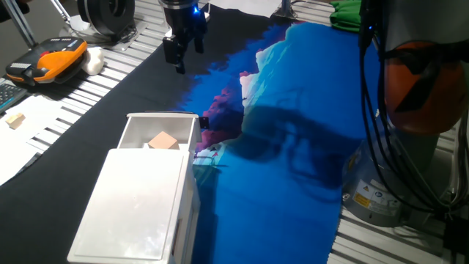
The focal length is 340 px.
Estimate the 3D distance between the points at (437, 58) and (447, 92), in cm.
4.9
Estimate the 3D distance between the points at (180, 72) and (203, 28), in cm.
12.5
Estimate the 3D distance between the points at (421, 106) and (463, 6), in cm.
13.6
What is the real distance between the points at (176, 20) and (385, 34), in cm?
41.3
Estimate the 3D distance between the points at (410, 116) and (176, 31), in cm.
49.0
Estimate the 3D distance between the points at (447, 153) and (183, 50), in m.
0.582
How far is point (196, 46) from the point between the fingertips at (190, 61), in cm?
4.6
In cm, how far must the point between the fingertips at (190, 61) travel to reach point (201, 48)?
4.6
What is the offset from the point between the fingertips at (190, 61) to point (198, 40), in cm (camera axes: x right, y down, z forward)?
2.0, -5.2, -0.3
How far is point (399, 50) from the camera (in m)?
0.483
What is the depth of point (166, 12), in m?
0.711
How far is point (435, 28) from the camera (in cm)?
44.6
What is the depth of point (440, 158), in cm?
64.5
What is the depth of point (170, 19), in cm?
71.6
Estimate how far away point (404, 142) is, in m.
0.537
